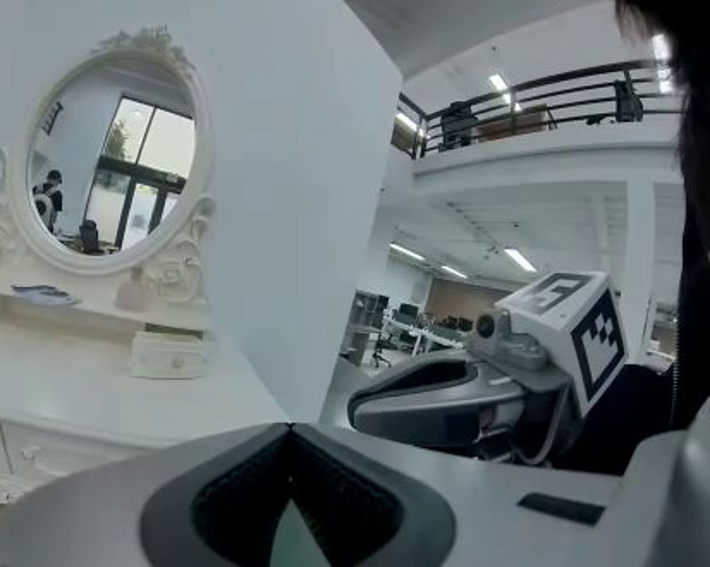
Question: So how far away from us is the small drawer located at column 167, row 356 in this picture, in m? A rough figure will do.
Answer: 0.4 meters.

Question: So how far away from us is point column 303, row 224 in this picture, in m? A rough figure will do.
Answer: 0.8 meters.

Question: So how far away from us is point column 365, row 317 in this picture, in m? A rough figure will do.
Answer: 4.3 meters.

